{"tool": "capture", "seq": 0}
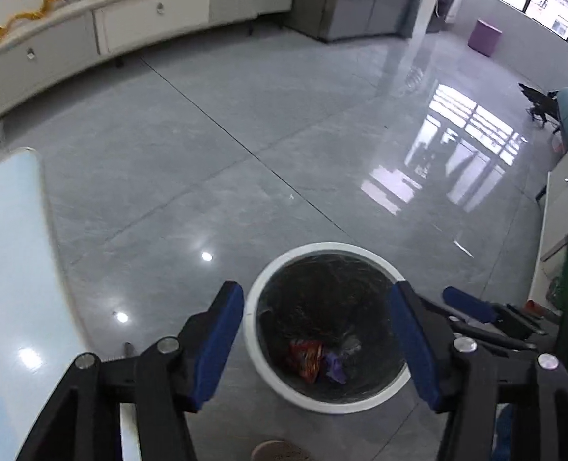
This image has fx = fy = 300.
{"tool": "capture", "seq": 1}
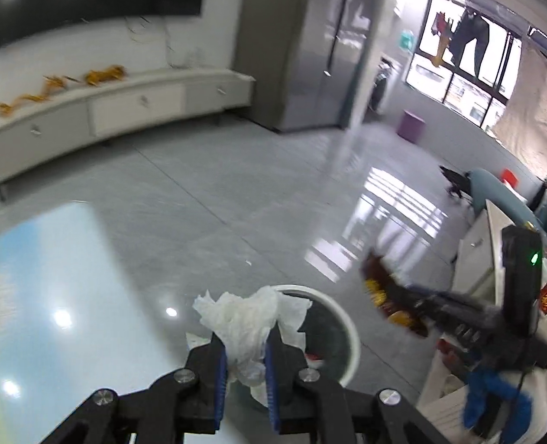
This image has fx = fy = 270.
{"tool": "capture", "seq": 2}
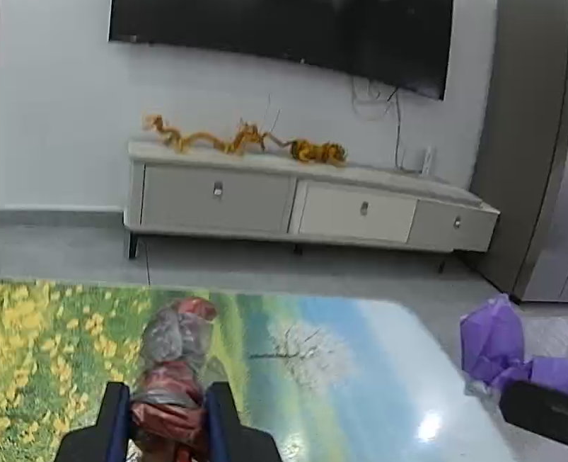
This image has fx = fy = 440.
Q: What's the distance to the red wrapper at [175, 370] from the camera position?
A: Depth: 10.9cm.
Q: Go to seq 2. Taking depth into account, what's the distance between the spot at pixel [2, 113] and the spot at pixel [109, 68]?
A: It comes to 49.4cm.
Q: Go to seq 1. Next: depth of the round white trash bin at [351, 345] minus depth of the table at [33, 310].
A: The round white trash bin at [351, 345] is farther by 28.4cm.
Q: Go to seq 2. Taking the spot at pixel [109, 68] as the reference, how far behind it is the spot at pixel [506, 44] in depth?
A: By about 45.6cm.
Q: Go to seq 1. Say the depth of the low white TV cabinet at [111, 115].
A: It's 117.1cm away.
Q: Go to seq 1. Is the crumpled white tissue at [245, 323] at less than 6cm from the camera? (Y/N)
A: N
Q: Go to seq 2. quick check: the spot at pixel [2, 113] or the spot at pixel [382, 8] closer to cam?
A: The spot at pixel [2, 113] is the nearer one.
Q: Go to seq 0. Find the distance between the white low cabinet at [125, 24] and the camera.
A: The depth is 97.6cm.
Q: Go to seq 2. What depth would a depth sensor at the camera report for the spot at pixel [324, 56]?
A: Estimated at 177.6cm.
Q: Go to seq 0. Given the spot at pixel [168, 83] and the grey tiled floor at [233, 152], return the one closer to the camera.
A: Should be the grey tiled floor at [233, 152].
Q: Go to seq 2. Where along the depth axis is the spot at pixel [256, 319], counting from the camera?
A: 49.8cm, roughly.
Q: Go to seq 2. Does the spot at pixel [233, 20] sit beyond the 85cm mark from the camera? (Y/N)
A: Y
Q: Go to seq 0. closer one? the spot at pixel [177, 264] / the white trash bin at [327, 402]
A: I'd say the white trash bin at [327, 402].
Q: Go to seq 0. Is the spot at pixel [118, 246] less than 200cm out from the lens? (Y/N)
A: Y
